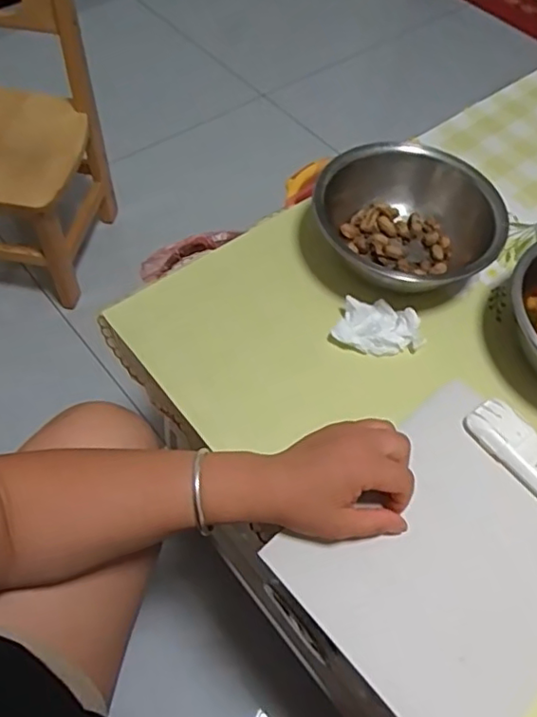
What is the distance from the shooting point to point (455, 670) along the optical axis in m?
0.430

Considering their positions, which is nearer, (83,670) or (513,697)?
(513,697)

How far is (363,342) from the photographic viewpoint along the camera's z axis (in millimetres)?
569

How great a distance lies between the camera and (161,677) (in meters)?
0.880

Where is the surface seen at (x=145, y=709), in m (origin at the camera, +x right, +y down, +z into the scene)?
(-0.176, 0.503, 0.857)

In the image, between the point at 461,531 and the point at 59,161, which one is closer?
the point at 461,531

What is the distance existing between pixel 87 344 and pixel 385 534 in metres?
0.889

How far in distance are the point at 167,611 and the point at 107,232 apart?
0.780 meters

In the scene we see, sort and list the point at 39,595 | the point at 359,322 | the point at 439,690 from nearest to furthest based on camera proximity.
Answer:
the point at 439,690 → the point at 39,595 → the point at 359,322

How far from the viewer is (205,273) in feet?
2.013

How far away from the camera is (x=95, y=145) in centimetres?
113.8

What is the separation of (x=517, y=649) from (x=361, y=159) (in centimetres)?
47.7

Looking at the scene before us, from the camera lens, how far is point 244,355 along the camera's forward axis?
595mm

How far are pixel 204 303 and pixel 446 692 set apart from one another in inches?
15.45

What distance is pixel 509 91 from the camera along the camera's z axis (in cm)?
83.5

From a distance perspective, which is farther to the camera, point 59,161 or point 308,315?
point 59,161

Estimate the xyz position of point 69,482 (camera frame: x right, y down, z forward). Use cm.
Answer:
(-14.8, 9.2, 44.2)

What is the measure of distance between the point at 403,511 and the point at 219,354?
0.759 feet

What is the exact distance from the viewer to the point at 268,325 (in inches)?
23.94

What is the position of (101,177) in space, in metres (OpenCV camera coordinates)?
(-0.338, -0.364, 1.191)

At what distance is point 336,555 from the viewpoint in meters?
0.465

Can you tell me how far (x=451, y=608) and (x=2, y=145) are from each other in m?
0.968

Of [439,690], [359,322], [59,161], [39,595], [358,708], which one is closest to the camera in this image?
[439,690]
